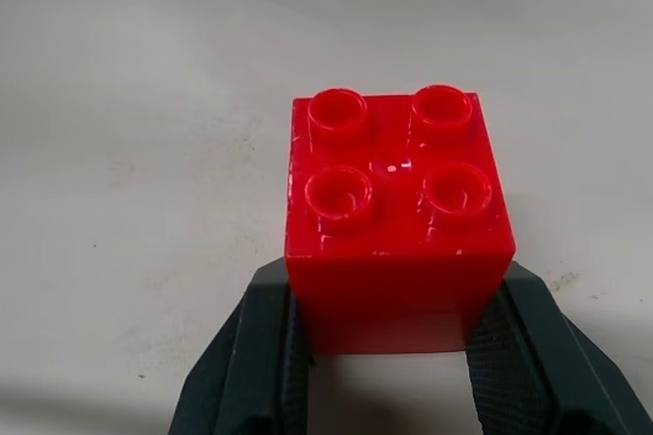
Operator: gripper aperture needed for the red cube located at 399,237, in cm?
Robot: 3.1
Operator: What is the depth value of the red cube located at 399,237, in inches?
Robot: 2.6
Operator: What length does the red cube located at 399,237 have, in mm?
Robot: 45
